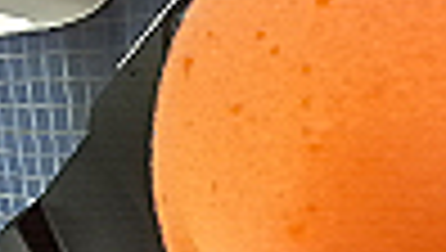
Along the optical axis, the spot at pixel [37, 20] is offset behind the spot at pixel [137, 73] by 13 inches.
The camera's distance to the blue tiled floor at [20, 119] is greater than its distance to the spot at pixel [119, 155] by 18 inches.
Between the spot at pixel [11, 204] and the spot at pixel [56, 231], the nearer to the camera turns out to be the spot at pixel [56, 231].
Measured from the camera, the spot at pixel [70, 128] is 32 inches away.
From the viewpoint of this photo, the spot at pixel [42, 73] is 33 inches away.
